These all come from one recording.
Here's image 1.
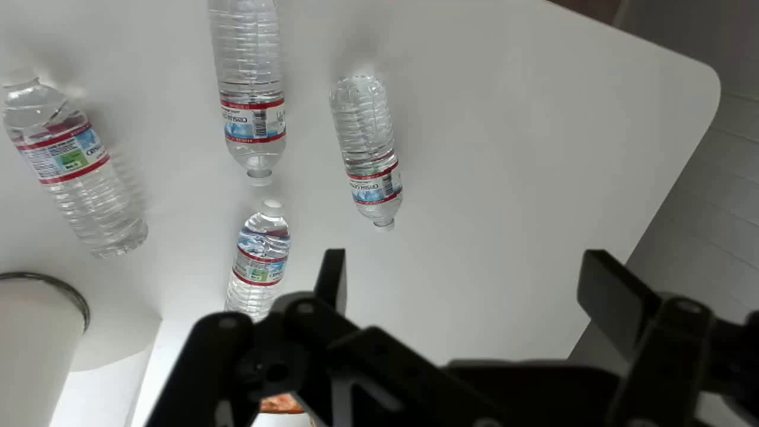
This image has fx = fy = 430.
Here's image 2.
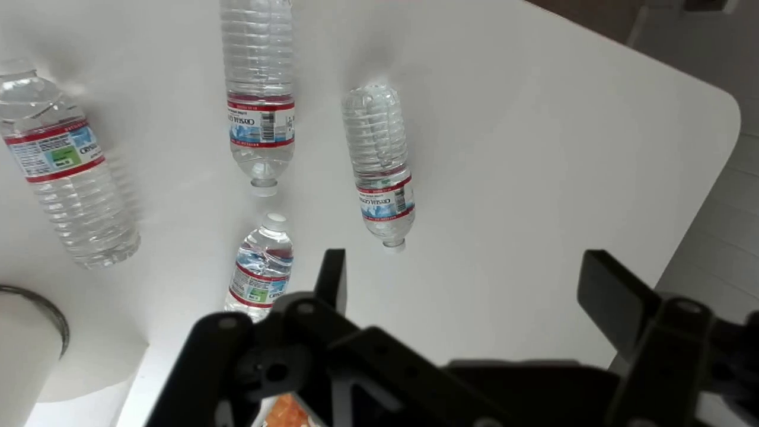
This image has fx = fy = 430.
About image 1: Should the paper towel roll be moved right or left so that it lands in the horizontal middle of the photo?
right
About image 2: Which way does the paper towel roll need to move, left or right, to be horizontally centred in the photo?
right
